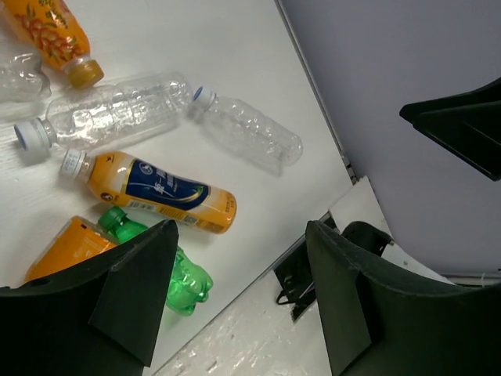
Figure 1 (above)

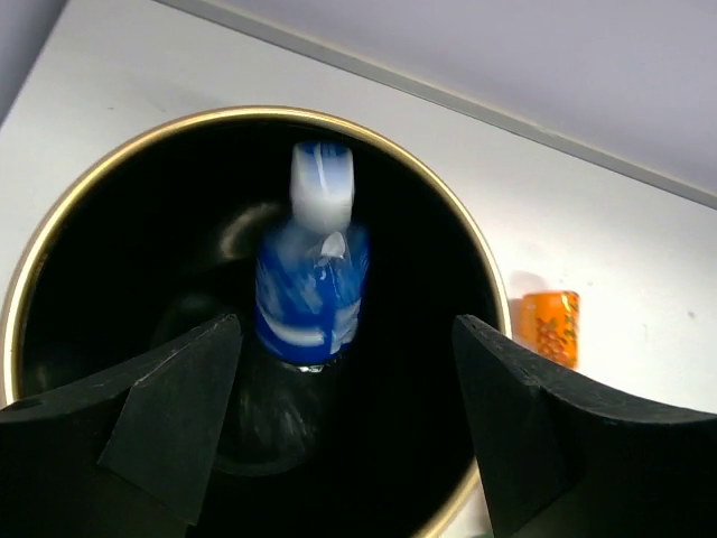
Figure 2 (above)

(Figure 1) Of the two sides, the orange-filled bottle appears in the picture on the left.
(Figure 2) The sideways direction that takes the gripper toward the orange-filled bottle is right.
